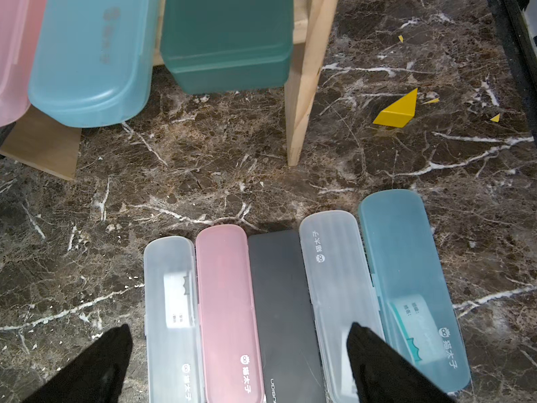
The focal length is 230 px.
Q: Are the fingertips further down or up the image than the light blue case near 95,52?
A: In the image, the fingertips appear further down.
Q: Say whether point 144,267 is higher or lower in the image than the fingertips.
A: In the image, point 144,267 appears higher than the fingertips.
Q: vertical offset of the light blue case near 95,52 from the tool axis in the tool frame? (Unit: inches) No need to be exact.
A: The TCP, moving up or down in gripper coordinates to center on the light blue case near 95,52, needs to go 4 in up.
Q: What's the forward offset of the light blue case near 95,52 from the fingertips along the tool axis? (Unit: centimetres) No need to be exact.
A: Around 10 cm forward.
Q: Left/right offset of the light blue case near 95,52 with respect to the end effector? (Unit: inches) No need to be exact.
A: Roughly 3 in to the left for the light blue case near 95,52.
